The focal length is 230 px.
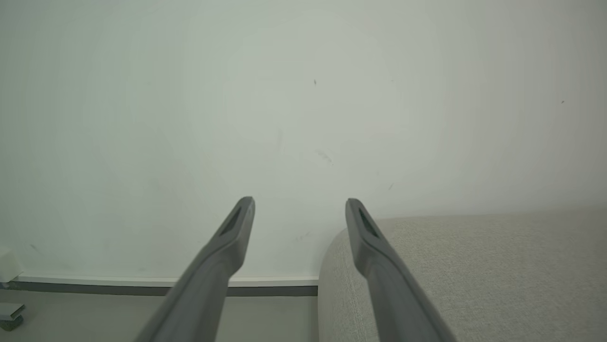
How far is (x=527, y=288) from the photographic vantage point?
0.247m

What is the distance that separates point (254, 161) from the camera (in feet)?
1.819

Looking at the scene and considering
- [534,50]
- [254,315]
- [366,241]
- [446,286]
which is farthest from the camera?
[254,315]

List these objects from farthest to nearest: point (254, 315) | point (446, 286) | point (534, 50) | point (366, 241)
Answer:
point (254, 315), point (534, 50), point (446, 286), point (366, 241)

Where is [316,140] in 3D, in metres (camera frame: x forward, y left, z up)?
(0.530, -0.036, 0.114)

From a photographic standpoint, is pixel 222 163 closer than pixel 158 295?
Yes

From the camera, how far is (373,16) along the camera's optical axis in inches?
17.01

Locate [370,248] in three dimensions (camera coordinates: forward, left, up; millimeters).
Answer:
(79, -24, -20)

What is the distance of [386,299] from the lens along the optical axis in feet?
0.217

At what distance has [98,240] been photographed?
2.156 feet

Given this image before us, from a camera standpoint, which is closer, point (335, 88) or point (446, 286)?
point (446, 286)

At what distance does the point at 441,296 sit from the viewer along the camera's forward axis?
0.861 ft

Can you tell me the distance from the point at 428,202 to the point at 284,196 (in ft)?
1.212

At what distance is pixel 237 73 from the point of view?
0.480 meters

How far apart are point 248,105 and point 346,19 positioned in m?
0.260

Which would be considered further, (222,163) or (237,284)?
(237,284)

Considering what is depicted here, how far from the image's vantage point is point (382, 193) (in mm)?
577

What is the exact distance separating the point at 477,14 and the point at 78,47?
2.684ft

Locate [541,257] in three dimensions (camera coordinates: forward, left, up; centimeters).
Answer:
(28.7, -32.1, -9.0)

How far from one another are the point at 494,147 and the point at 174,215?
0.817 meters

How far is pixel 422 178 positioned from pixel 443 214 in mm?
125

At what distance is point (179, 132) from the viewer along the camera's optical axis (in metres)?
0.532

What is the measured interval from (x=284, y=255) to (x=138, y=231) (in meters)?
0.417
